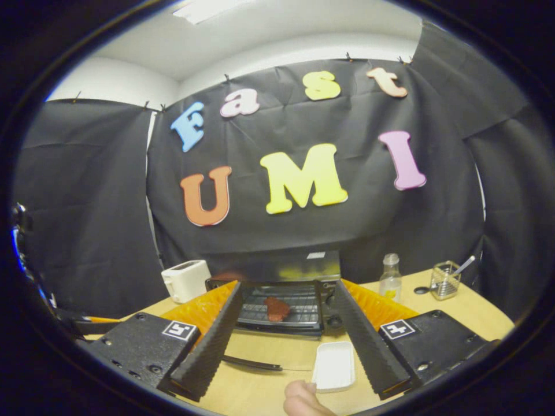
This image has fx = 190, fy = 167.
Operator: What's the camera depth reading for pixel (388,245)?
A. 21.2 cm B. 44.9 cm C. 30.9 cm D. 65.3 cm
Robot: D. 65.3 cm
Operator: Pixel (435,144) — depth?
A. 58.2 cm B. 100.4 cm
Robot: A. 58.2 cm
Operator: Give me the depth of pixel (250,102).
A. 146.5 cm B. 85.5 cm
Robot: B. 85.5 cm
